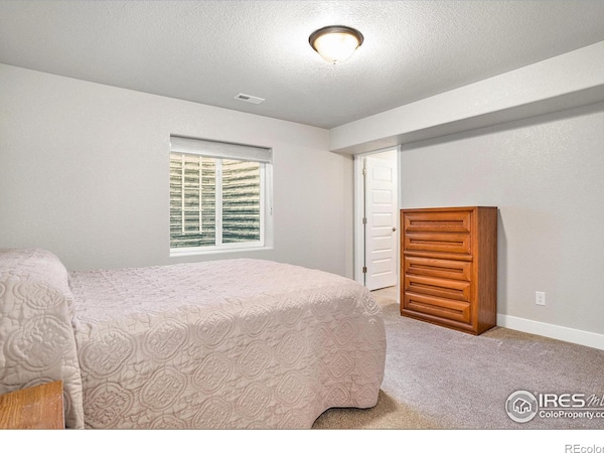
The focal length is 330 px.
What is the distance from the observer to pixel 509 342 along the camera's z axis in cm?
278

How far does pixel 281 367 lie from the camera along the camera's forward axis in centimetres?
148

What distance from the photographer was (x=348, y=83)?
9.70 feet

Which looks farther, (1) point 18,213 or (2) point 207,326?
(1) point 18,213

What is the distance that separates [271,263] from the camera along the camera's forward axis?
2.52 metres

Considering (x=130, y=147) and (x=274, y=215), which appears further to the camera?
(x=274, y=215)

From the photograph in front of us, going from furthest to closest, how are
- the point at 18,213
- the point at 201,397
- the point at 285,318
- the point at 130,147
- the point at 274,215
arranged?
the point at 274,215, the point at 130,147, the point at 18,213, the point at 285,318, the point at 201,397

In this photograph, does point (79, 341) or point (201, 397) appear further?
point (201, 397)

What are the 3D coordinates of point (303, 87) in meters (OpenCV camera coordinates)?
(0.01, -1.28, 3.05)

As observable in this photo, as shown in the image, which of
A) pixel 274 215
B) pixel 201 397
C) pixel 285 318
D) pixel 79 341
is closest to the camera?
pixel 79 341

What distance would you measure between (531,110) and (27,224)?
13.9 feet

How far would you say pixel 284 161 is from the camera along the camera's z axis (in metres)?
4.11

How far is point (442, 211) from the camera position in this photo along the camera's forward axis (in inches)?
128

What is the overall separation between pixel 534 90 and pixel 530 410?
2.28 m

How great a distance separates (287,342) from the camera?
150 cm

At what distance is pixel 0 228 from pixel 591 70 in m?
4.47

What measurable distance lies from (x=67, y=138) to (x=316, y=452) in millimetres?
3059

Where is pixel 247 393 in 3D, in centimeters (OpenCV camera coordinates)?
(-23, 69, 138)

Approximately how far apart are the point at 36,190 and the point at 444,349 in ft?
11.5

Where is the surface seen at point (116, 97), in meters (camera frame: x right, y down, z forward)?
(-1.68, -1.17, 3.04)

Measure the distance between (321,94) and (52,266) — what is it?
8.63 ft

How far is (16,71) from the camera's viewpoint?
2638 mm

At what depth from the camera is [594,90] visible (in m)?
2.36
